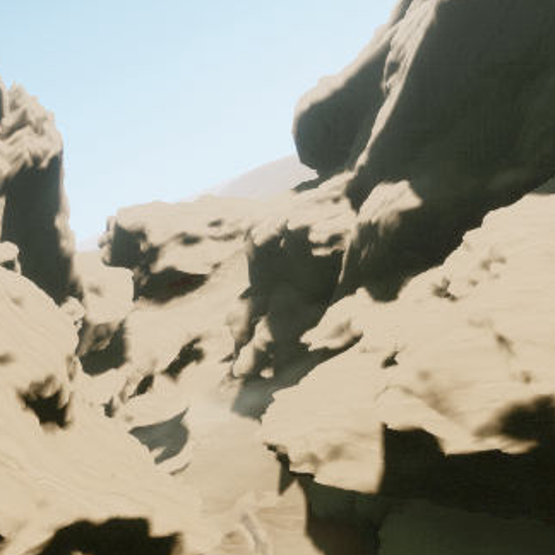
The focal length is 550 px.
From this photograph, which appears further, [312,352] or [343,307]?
[312,352]

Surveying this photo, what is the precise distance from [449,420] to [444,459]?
8.51 feet

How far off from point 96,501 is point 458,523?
2728 centimetres

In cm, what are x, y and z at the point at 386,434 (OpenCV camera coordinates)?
(647, 966, 3323)

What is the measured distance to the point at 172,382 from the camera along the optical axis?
76.0 m

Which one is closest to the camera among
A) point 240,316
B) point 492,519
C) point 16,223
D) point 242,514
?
point 492,519

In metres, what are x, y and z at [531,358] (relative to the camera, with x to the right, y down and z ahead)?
(12.91, 4.39, 29.43)

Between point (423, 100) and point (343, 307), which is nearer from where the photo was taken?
point (343, 307)

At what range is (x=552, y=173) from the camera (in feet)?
163

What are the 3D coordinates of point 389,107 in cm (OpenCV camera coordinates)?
(1156, -1773, 6273)

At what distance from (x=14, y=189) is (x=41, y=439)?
1340 inches

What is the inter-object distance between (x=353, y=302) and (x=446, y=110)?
22.0 m

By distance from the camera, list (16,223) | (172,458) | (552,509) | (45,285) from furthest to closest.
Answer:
1. (45,285)
2. (172,458)
3. (16,223)
4. (552,509)

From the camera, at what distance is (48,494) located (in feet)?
78.9

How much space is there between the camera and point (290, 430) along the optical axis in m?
35.4

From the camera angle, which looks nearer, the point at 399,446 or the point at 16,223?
the point at 399,446

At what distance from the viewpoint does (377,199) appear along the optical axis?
57647 millimetres

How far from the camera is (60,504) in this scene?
77.0 ft

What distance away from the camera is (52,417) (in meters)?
31.7

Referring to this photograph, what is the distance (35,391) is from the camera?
30944 millimetres

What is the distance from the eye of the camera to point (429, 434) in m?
29.9

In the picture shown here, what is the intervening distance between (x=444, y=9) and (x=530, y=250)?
31.3 meters

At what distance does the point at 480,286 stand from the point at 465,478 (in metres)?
13.3
